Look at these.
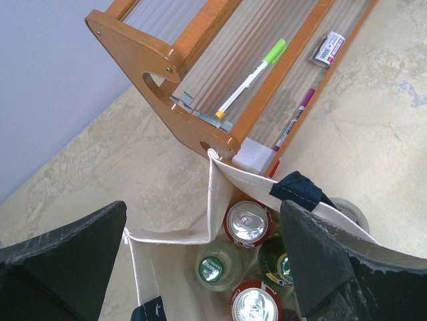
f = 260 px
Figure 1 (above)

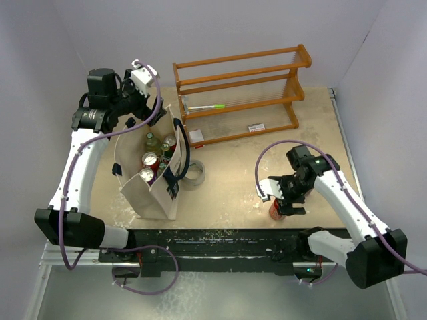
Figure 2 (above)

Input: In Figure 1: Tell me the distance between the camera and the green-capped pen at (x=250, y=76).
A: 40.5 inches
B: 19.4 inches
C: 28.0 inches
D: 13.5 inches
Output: D: 13.5 inches
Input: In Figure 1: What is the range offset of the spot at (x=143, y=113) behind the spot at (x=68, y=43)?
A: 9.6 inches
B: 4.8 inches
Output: B: 4.8 inches
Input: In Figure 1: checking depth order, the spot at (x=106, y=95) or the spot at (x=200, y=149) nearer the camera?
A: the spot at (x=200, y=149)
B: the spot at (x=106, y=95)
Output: A: the spot at (x=200, y=149)
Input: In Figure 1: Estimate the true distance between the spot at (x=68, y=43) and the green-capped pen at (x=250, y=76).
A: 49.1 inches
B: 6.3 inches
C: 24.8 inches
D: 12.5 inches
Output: D: 12.5 inches
